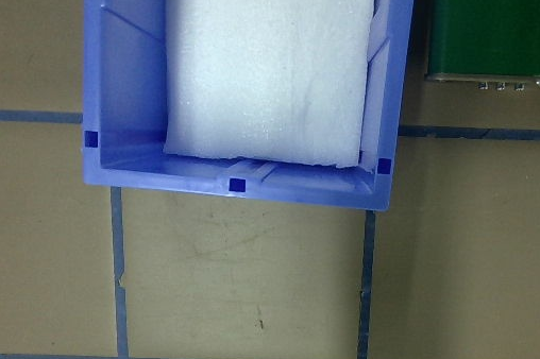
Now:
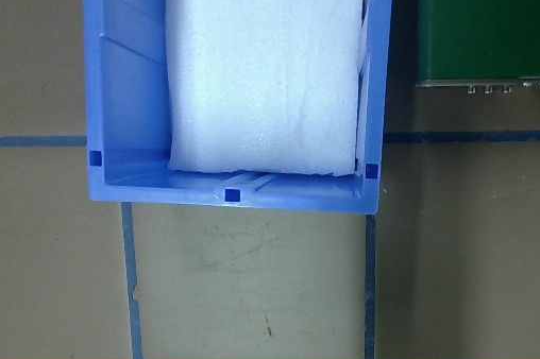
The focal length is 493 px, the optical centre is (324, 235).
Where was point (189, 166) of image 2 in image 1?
[186, 150]
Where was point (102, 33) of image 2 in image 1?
[103, 4]
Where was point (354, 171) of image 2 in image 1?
[358, 163]
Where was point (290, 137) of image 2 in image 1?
[294, 125]
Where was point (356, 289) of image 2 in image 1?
[352, 284]
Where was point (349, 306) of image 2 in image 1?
[344, 301]
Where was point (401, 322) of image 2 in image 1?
[396, 318]
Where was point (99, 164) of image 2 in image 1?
[94, 145]
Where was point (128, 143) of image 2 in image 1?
[124, 124]
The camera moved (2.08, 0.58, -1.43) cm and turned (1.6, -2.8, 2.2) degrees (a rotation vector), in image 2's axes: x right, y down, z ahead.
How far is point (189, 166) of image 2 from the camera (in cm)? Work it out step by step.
Same point in image 1: (186, 150)
Lens distortion: small
Corrected for the turn = (186, 150) rotated by (-1.6, 2.8, -2.2) degrees = (209, 170)
Shift in x = 209 − 189 = 20 px
Pixels from centre = 209 − 324 = -115 px
Depth = (focal length × move right − pixels from centre × move ahead) / shift = (493 × 2.08 − (-115) × (-1.43)) / 20 = (1025.44 − 164.45) / 20 = 860.99 / 20 = 43.0 cm
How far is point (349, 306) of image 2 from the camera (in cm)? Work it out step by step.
Same point in image 1: (344, 301)
Lens distortion: small
Corrected for the turn = (344, 301) rotated by (-1.6, 2.8, -2.2) degrees = (371, 314)
Shift in x = 371 − 349 = 22 px
Pixels from centre = 371 − 324 = 47 px
Depth = (focal length × move right − pixels from centre × move ahead) / shift = (493 × 2.08 − 47 × (-1.43)) / 22 = (1025.44 − (-67.21)) / 22 = 1092.65 / 22 = 49.7 cm
